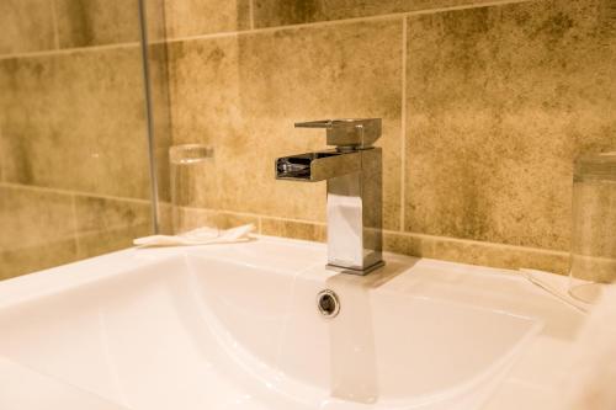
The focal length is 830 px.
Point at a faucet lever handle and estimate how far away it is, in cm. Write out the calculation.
Pixel: (348, 132)
Edges: (295, 124), (380, 134)
Apparent size = √((380 − 295)² + (134 − 124)²) = 86 px
Actual size ≈ 8.3 cm
Distance from the camera = focal length × actual size ÷ apparent size = 830 × 8.3 ÷ 86 = 80.1 cm
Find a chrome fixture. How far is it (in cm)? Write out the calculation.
Pixel: (346, 190)
Edges: (333, 120), (362, 273)
Apparent size = √((362 − 333)² + (273 − 120)²) = 156 px
Actual size ≈ 15.4 cm
Distance from the camera = focal length × actual size ÷ apparent size = 830 × 15.4 ÷ 156 = 81.9 cm
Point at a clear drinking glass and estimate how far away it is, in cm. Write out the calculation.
Pixel: (190, 180)
Edges: (181, 230), (196, 144)
Apparent size = √((196 − 181)² + (230 − 144)²) = 87 px
Actual size ≈ 10.8 cm
Distance from the camera = focal length × actual size ÷ apparent size = 830 × 10.8 ÷ 87 = 103.0 cm
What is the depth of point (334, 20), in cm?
88.3
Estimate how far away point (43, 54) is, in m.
1.02
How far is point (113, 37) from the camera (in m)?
1.04
